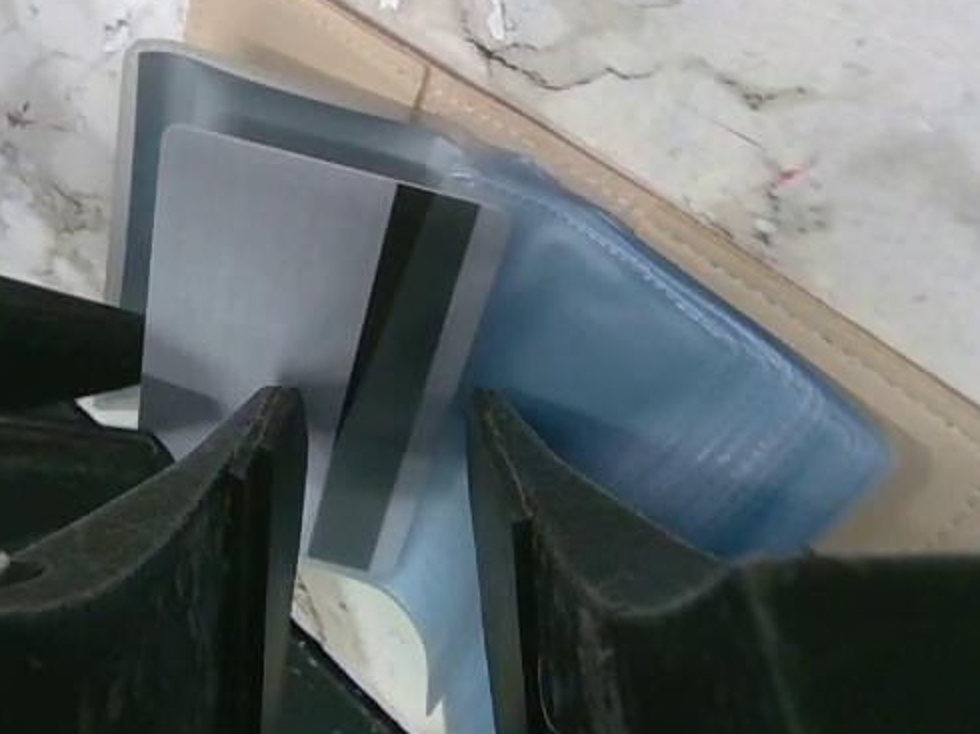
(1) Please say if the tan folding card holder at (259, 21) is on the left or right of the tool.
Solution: left
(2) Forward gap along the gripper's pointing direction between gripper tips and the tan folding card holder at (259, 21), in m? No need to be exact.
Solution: 0.07
